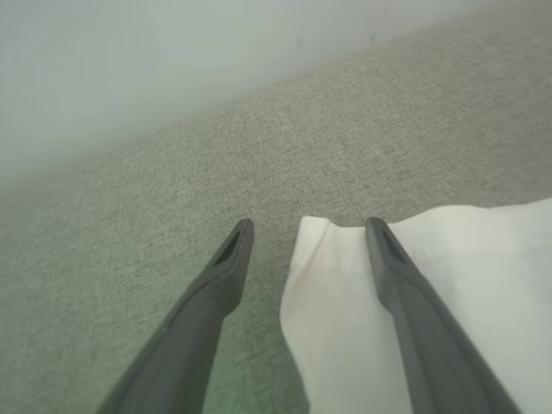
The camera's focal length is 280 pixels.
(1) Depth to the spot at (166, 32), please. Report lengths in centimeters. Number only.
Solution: 27.3
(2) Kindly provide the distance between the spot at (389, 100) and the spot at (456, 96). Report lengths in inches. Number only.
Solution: 1.4
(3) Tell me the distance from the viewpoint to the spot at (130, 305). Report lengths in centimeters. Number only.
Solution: 11.1
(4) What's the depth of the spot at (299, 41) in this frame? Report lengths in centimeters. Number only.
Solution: 31.7
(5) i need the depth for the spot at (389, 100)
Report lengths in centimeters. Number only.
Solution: 15.3
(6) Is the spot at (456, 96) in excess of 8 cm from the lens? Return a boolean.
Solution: True
